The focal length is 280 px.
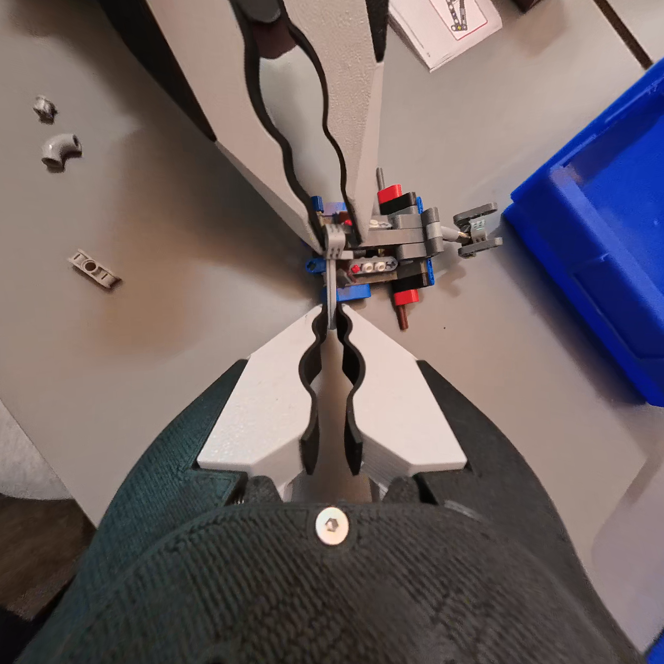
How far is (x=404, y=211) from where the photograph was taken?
0.167m

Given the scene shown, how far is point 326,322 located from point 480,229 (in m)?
0.118

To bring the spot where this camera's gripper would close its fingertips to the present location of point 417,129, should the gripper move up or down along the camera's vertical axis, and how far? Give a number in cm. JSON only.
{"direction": "up", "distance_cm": 13.8}

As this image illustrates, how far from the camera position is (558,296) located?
21.4 centimetres

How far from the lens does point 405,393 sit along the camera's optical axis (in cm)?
8.2

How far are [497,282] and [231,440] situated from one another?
0.209 meters

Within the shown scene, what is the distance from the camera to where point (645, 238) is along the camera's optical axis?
0.242 meters

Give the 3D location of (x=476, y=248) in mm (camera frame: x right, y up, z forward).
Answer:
(85, 49, 164)

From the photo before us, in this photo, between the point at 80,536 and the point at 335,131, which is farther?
the point at 80,536

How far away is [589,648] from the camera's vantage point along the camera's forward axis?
38mm

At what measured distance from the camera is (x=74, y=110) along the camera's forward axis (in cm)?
15.8

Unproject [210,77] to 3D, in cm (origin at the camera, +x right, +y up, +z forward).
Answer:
(-4.3, 9.0, 9.8)

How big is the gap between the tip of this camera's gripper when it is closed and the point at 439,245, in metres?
0.066

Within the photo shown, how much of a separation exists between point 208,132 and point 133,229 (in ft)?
0.267

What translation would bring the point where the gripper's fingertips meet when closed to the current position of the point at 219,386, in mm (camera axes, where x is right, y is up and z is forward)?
(-34, -31, -69)

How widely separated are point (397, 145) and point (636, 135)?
0.249m

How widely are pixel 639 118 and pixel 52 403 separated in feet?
1.661

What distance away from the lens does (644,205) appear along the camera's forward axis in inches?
9.76

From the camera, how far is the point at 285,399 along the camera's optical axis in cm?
7.9

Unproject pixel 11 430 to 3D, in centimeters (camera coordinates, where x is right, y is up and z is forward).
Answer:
(-21.9, -6.7, 19.0)

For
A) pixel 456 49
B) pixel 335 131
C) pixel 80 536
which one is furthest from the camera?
pixel 80 536

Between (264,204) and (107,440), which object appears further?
(264,204)

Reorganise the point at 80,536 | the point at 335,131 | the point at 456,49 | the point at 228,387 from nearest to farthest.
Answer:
the point at 228,387 → the point at 335,131 → the point at 456,49 → the point at 80,536

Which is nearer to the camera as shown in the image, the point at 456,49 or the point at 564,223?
the point at 564,223

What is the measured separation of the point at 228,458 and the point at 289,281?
122 mm

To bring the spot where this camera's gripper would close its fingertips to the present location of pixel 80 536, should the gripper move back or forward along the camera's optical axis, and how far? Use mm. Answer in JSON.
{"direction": "forward", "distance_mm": 589}

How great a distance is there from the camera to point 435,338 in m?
0.186
